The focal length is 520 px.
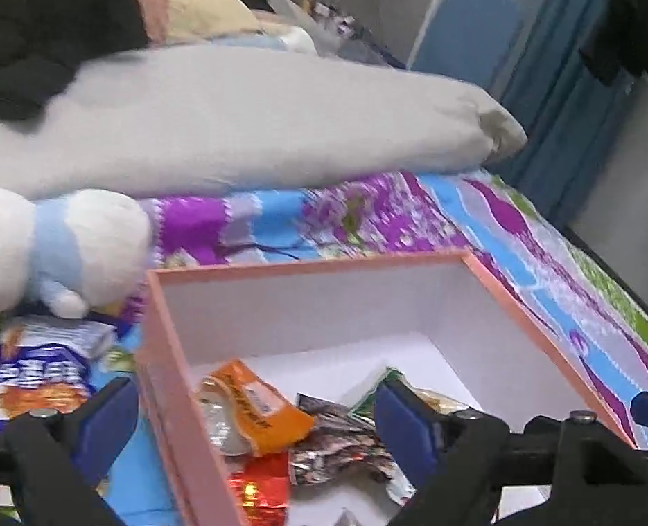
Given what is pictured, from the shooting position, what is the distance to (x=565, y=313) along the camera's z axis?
0.745 meters

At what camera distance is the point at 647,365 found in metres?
0.701

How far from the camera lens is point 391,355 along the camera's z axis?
1.804ft

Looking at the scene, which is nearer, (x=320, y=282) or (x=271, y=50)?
(x=320, y=282)

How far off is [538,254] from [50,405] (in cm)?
80.9

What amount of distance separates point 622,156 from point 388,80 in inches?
66.95

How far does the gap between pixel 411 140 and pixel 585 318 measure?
1.394 ft

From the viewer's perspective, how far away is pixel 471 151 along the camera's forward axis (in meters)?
1.038

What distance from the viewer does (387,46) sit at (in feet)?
6.665

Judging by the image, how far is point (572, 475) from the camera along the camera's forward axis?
75 millimetres

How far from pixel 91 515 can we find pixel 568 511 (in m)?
0.068

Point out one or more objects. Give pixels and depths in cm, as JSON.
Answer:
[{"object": "orange packet", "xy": [259, 407], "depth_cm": 41.9}, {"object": "pink box", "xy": [475, 271], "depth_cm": 52.6}, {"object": "blue packet", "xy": [37, 380], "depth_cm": 34.8}, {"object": "grey duvet", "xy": [190, 124], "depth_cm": 68.4}]

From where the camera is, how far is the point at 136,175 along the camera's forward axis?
0.559 meters

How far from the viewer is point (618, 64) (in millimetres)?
1349

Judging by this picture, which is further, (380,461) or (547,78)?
(547,78)

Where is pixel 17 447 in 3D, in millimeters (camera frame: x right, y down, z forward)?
(-51, 32, 73)

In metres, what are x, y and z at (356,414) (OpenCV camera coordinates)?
(0.031, 0.136, 0.454)

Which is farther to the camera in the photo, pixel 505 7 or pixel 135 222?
pixel 505 7
